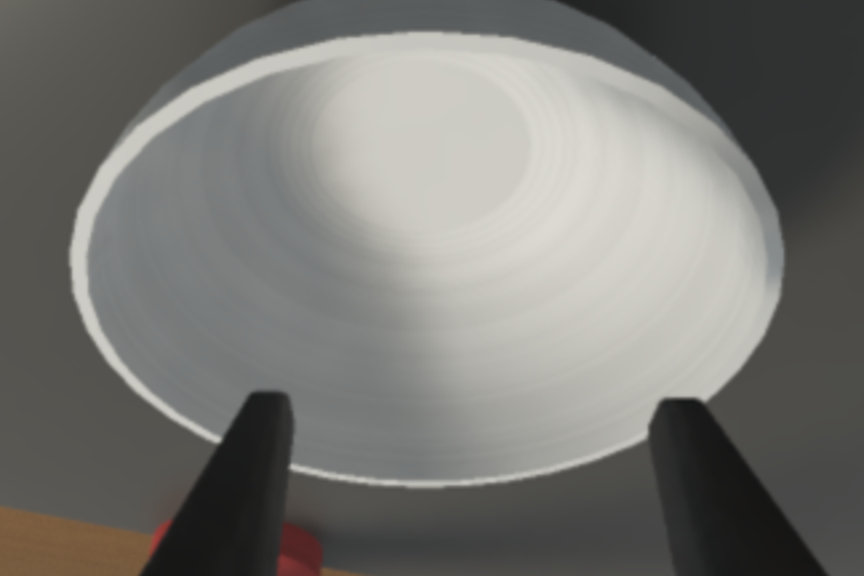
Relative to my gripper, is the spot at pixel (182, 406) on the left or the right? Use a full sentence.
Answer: To bring the tool in line with the spot at pixel (182, 406), nudge it left.
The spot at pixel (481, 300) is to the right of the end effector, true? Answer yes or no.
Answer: Yes
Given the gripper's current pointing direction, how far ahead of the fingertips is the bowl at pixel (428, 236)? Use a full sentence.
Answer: The axial distance from the jaws to the bowl at pixel (428, 236) is 8.8 centimeters.
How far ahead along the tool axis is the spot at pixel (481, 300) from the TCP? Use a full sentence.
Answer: Looking down the gripper's axis, the fingertips are behind the spot at pixel (481, 300) by 7.7 centimeters.
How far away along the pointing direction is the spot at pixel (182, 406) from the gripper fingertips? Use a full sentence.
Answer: Along the gripper's pointing direction, the spot at pixel (182, 406) lies ahead of the fingertips by 3.2 centimeters.
